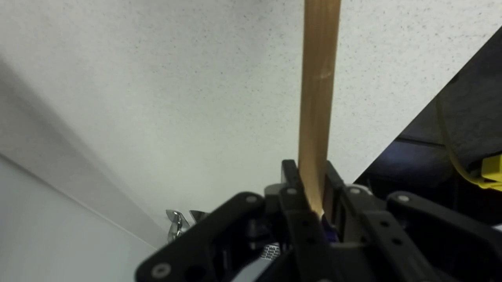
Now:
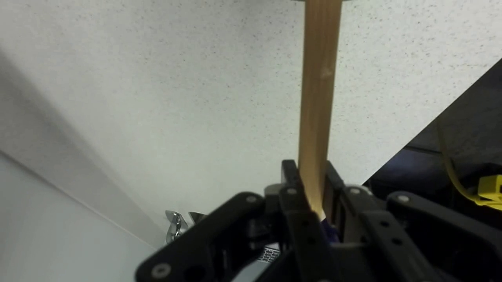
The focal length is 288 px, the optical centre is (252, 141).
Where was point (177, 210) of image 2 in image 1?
[178, 208]
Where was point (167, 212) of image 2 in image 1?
[167, 211]
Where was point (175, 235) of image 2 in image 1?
[176, 234]
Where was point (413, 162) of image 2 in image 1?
[414, 155]
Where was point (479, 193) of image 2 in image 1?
[482, 174]
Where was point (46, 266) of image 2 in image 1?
[45, 267]
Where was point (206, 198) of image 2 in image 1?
[207, 196]
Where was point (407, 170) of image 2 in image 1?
[409, 163]
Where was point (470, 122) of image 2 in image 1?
[471, 112]
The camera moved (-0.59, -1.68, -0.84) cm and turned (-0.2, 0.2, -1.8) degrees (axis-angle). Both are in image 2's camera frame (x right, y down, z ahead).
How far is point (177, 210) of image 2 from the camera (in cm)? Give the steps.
Same point in image 1: (178, 208)
Lens distortion: small
Without the rotation = (178, 208) rotated by (0.2, -0.2, 1.8) degrees = (175, 205)
Disparity in y = 205 - 210 = -5 px, too small to triangulate
Estimated depth ≈ 95.5 cm
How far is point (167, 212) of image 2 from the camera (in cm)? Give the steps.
Same point in image 1: (167, 211)
Lens distortion: small
Without the rotation = (167, 211) rotated by (0.2, -0.2, 1.8) degrees = (164, 207)
Disparity in y = 207 - 212 = -5 px, too small to triangulate
Estimated depth ≈ 100.5 cm
